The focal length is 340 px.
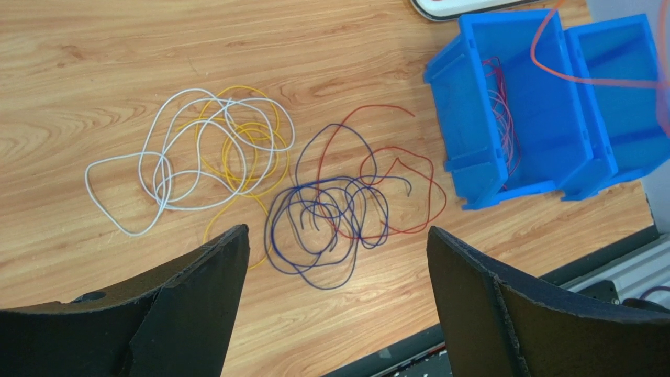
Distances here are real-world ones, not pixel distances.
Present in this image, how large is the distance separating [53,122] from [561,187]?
2.150ft

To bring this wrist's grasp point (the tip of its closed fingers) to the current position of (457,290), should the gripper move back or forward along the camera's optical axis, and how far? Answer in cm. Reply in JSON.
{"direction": "back", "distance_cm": 3.9}

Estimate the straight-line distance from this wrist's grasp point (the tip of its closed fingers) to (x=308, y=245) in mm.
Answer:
301

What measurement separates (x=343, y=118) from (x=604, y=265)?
20.49 inches

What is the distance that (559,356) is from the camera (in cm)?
5.9

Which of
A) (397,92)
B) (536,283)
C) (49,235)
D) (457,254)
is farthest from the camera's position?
(397,92)

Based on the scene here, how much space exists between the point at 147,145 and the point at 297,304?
0.266 meters

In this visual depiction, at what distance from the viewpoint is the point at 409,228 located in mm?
483

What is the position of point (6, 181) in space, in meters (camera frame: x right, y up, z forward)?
(-0.359, 0.011, 0.362)

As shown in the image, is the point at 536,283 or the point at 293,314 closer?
the point at 536,283

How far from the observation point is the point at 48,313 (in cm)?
4.7

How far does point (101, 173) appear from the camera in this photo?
38.6cm

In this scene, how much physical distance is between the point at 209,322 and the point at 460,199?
0.464m

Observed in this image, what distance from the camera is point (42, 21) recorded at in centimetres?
38.3

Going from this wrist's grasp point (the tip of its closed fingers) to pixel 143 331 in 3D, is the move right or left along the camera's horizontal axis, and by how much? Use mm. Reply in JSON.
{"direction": "left", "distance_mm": 39}

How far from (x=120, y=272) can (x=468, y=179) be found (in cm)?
44.7

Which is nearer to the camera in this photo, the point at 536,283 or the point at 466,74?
the point at 536,283

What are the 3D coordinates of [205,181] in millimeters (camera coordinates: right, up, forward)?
(-164, 13, 416)

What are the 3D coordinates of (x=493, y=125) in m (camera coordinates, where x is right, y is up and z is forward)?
(0.182, 0.078, 0.400)

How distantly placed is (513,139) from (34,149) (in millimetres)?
638

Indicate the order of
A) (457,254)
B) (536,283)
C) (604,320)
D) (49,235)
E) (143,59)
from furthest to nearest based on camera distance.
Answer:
(143,59)
(49,235)
(457,254)
(536,283)
(604,320)

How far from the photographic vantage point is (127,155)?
39.3cm

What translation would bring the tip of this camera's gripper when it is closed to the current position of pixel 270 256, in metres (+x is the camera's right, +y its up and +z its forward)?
(-0.087, -0.063, 0.280)

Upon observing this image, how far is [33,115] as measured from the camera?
0.373 m

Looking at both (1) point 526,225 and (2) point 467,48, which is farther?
(1) point 526,225

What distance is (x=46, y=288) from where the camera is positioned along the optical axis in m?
0.363

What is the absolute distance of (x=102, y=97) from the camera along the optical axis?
39.3 centimetres
